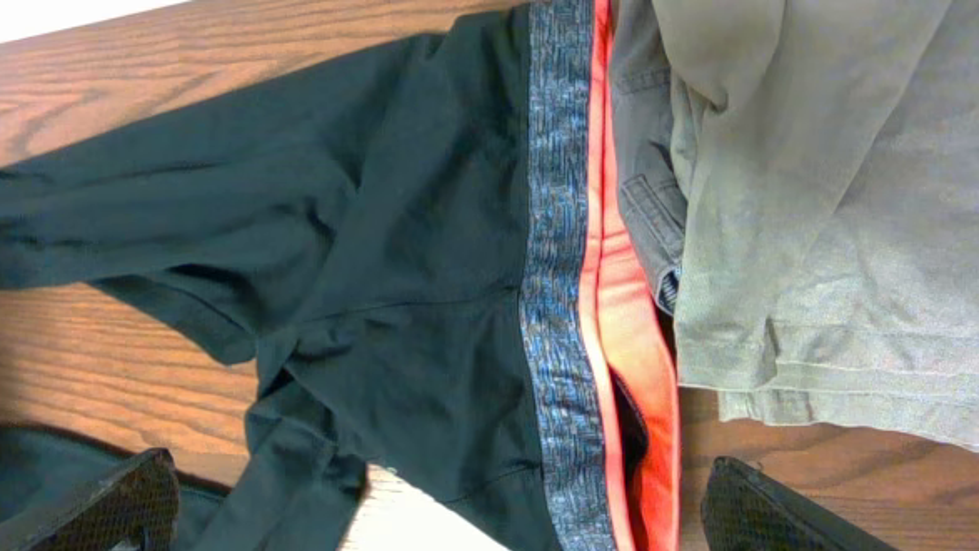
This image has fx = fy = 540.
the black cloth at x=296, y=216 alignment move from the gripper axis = left by 105mm and down by 36mm
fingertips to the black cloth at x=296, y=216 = 322mm
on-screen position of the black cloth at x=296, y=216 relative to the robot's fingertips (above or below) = above
